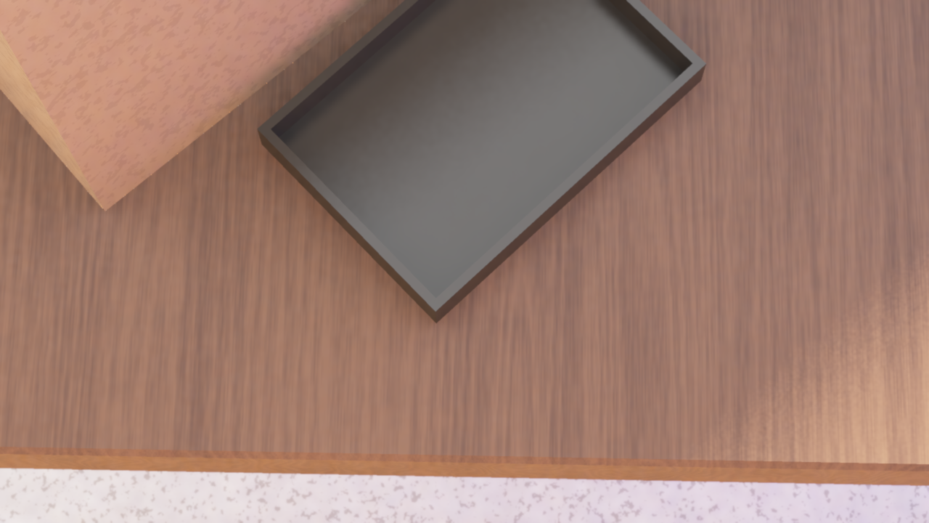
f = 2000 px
Need depth of the tray located at (475, 127) from the camera. Use metres. Leave out the unit.
0.662
I want to know how far the spot at (601, 30) is from the camera. Use metres. Leave out the unit.
0.672
Taking depth into account, what's the distance between the tray located at (475, 127) and the spot at (585, 19)? Use metres. Leave out the unit.
0.053
From where this photo was taken, how far away is the spot at (585, 19)? Use metres. Leave out the unit.
0.673
Tell me how far it is between the spot at (520, 118) and the spot at (384, 254). Use metres. Leave out the unit.
0.068
